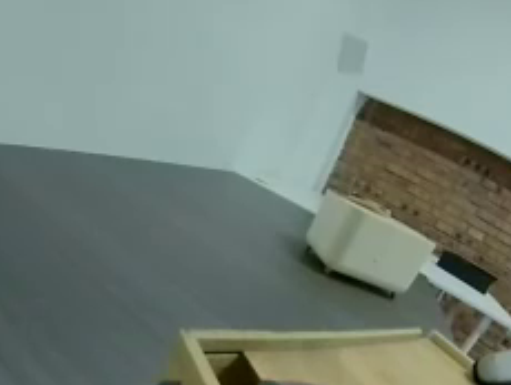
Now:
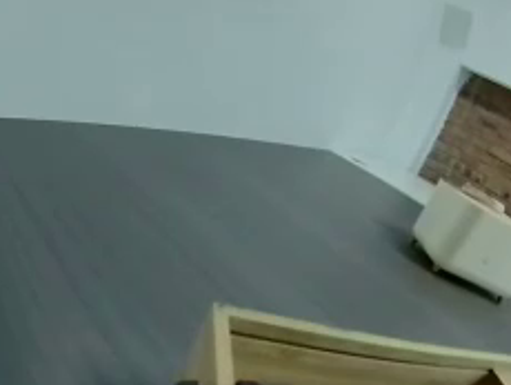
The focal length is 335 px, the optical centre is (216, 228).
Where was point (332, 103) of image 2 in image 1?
[234, 126]
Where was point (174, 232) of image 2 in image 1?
[63, 242]
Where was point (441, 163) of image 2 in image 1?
[342, 181]
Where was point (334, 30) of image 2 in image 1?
[234, 57]
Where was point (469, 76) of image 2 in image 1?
[366, 100]
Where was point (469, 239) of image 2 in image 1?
[355, 240]
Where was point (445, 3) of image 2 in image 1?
[343, 33]
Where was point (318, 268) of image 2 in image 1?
[208, 273]
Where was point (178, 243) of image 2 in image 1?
[66, 252]
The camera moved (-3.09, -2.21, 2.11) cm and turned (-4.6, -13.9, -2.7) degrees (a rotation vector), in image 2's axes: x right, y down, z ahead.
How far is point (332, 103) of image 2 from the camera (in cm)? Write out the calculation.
Match in image 1: (234, 126)
Lens distortion: too large to triangulate
Estimated depth ≈ 102.1 cm
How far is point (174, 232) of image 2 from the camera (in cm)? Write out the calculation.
Match in image 1: (63, 242)
Lens distortion: too large to triangulate
Estimated depth ≈ 32.7 cm
